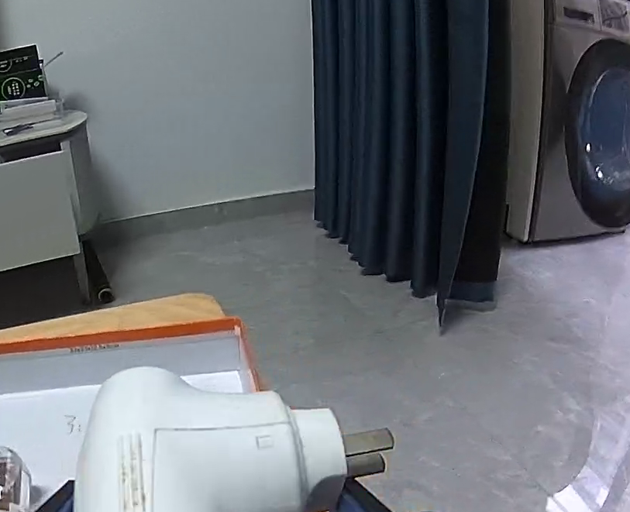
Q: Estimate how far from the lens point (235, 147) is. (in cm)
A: 177.9 centimeters
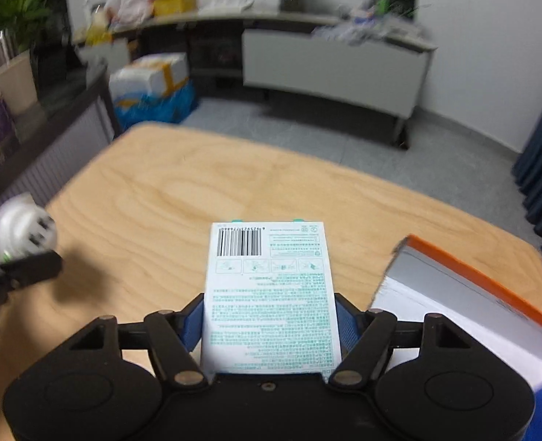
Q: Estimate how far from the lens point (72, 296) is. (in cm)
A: 17.3 centimeters
